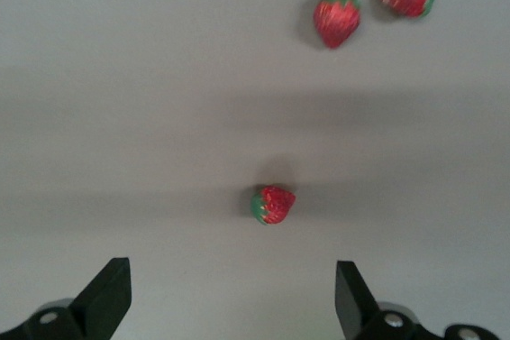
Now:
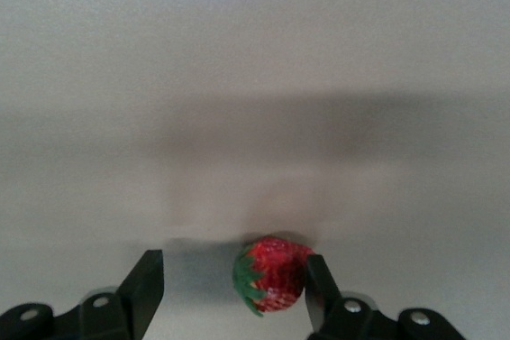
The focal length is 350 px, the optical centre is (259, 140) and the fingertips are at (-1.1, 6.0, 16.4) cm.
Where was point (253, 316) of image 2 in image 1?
[261, 225]
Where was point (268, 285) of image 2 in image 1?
[270, 207]
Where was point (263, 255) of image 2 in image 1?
[268, 193]
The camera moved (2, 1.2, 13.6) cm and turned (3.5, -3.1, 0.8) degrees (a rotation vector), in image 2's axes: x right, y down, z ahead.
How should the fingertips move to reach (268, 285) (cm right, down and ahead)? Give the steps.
Match in image 1: (270, 207)
Lens distortion: small
Corrected for the turn = (270, 207) rotated by (-3.5, 3.1, -0.8) degrees = (290, 229)
Parallax in y = 229 - 285 = -56 px
Pixels from centre = 229 - 140 = 89 px
Depth = (focal length · move down - pixels from centre · move ahead) / parallax = (350 · 1.2 - 89 · 13.6) / (-56) = (420 - 1210.4) / (-56) = -790.4 / (-56) = 14.1 cm
Right of the camera = (x - centre x) · depth / focal length = (268 - 259) · 14.1 / 350 = 0.4 cm
Down from the camera = (y - centre y) · depth / focal length = (285 - 140) · 14.1 / 350 = 5.8 cm
Offset = (right, down, depth) - fingertips = (0.4, 5.8, 14.1) - (-1.1, 6.0, 16.4) = (1.5, -0.2, -2.3) cm
Between the fingers? yes
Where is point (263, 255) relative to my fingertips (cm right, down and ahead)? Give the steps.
Match in image 1: (268, 193)
Lens distortion: small
Corrected for the turn = (268, 193) rotated by (-3.5, 3.1, -0.8) degrees = (288, 215)
Parallax in y = 215 - 255 = -40 px
Pixels from centre = 215 - 140 = 75 px
Depth = (focal length · move down - pixels from centre · move ahead) / parallax = (350 · 1.2 - 75 · 13.6) / (-40) = (420 - 1020) / (-40) = -600 / (-40) = 15.0 cm
Right of the camera = (x - centre x) · depth / focal length = (263 - 259) · 15.0 / 350 = 0.2 cm
Down from the camera = (y - centre y) · depth / focal length = (255 - 140) · 15.0 / 350 = 4.9 cm
Offset = (right, down, depth) - fingertips = (0.2, 4.9, 15.0) - (-1.1, 6.0, 16.4) = (1.3, -1.1, -1.4) cm
Between the fingers? maybe
